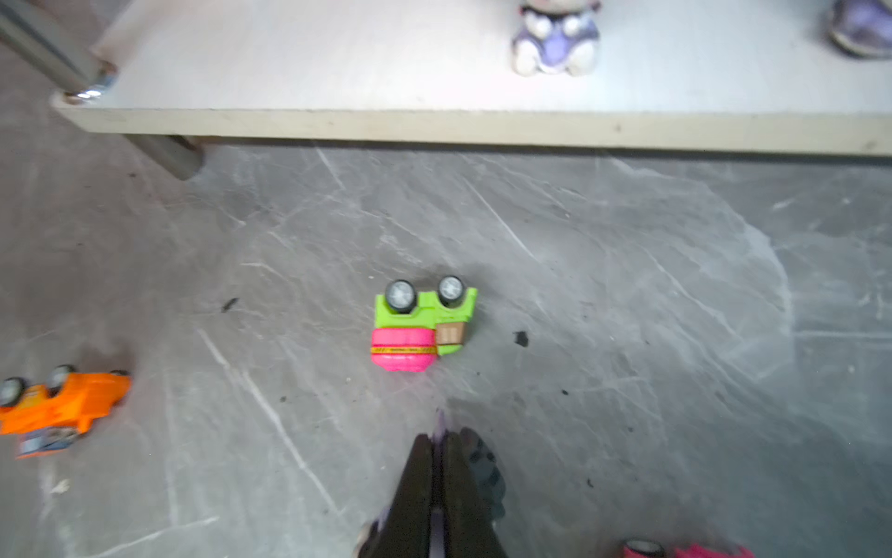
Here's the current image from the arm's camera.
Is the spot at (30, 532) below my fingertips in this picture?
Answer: Yes.
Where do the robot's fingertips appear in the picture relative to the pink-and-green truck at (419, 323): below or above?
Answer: In the picture, the robot's fingertips are below the pink-and-green truck at (419, 323).
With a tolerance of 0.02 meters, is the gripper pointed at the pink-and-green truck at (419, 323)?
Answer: Yes
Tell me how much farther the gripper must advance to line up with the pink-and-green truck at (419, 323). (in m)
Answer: Still 0.05 meters.
